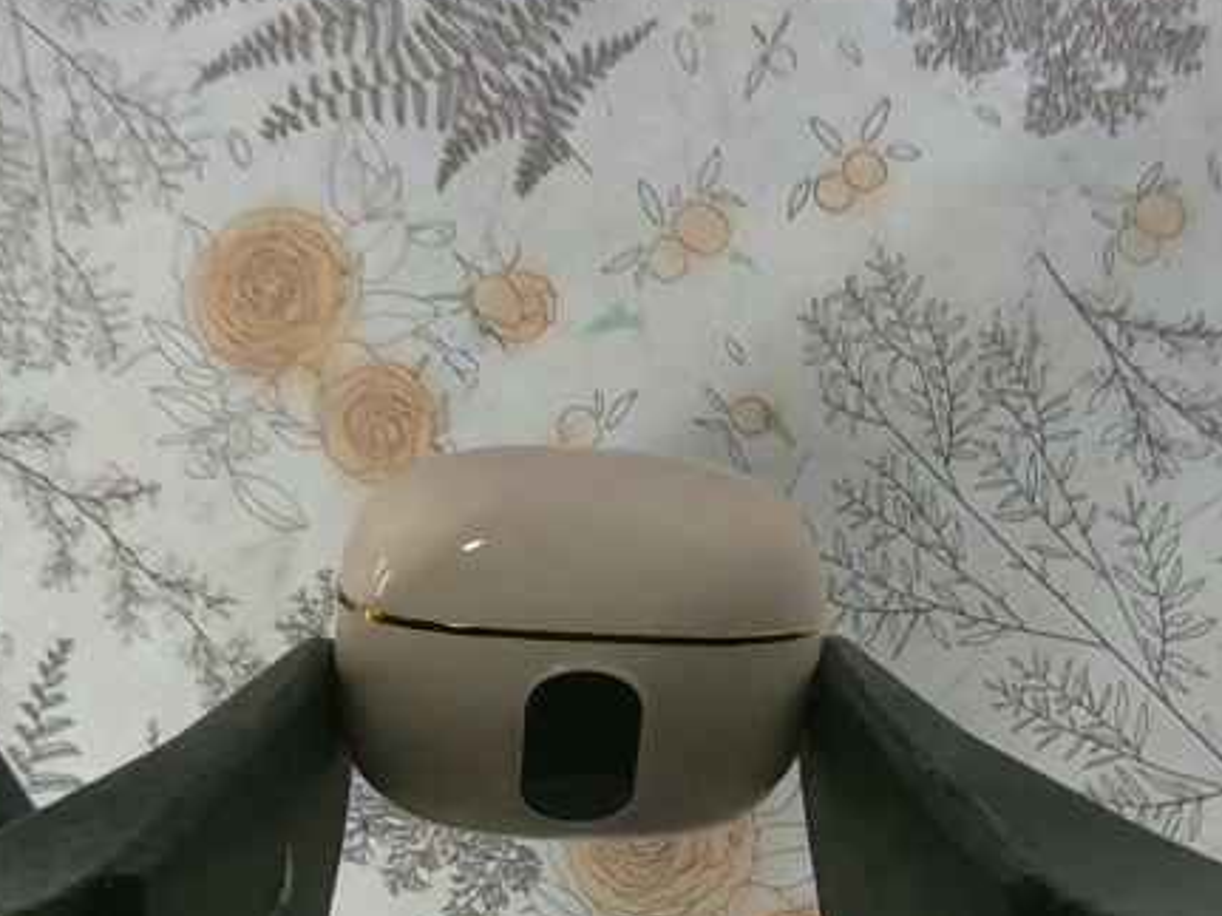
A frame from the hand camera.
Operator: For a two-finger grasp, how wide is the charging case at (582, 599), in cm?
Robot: Roughly 5.1 cm.
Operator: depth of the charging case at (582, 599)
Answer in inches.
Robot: Somewhere near 4.9 in.
